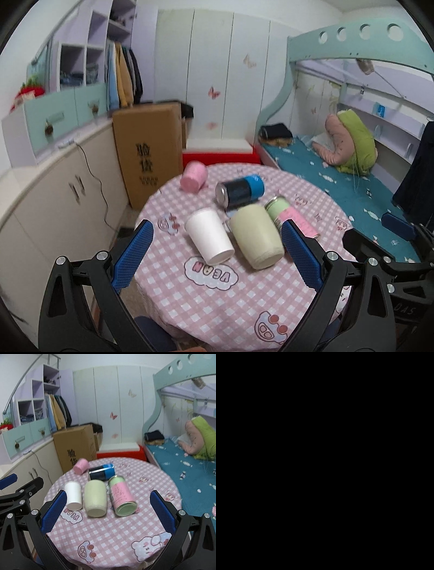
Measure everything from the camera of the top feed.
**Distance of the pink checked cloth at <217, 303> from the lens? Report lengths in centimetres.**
20.7 centimetres.

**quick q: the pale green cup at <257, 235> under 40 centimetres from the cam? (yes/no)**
Yes.

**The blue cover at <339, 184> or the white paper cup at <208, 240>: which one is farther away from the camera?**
The blue cover.

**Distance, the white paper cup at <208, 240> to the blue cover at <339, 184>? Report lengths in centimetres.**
124.6 centimetres.

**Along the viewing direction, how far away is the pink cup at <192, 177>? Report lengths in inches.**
17.1 inches.

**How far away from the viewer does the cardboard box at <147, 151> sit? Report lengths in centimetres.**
106.6 centimetres.

